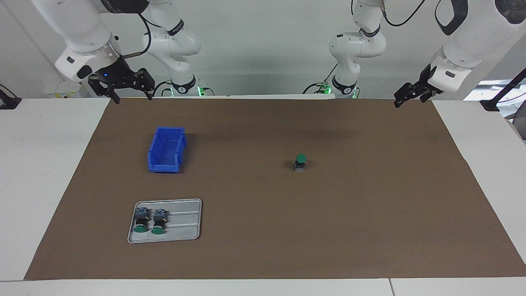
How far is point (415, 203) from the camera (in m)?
0.94
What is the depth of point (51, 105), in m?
1.18
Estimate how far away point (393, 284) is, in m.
0.78
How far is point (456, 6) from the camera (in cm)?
54.1
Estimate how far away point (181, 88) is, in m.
1.28
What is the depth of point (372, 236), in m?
0.86
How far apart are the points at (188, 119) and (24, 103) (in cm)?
78.9
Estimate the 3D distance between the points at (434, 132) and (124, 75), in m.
1.24
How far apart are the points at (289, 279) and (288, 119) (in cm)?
66.8
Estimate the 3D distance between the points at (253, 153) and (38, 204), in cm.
79.9
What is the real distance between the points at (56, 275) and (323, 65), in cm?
182.0
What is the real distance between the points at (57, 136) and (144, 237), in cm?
64.3
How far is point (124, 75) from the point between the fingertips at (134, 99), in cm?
12.5
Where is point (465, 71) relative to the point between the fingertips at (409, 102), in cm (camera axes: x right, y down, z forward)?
1.0, -3.5, -20.9
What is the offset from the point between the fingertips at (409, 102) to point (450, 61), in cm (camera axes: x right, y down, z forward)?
-2.8, -5.5, -21.4
